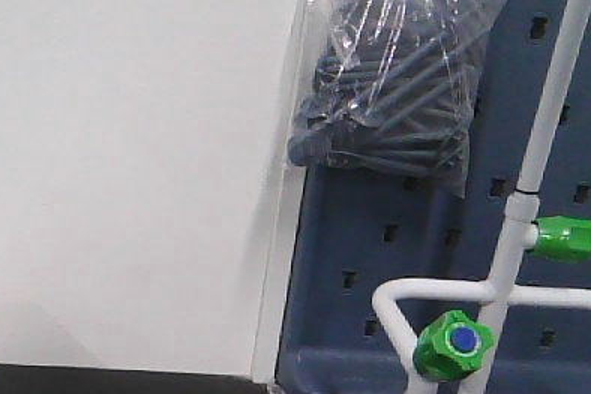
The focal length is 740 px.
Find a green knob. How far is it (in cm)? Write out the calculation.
Pixel: (453, 342)
Edge pixels: (431, 379), (470, 319)
Apparent size = sqrt((470 - 431)^2 + (379 - 319)^2) = 72 px
Actual size: about 4.9 cm
Depth = focal length * actual size / apparent size = 740 * 4.9 / 72 = 50.4 cm
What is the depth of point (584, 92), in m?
0.735
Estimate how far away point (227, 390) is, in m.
0.841
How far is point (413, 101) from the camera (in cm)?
67.3
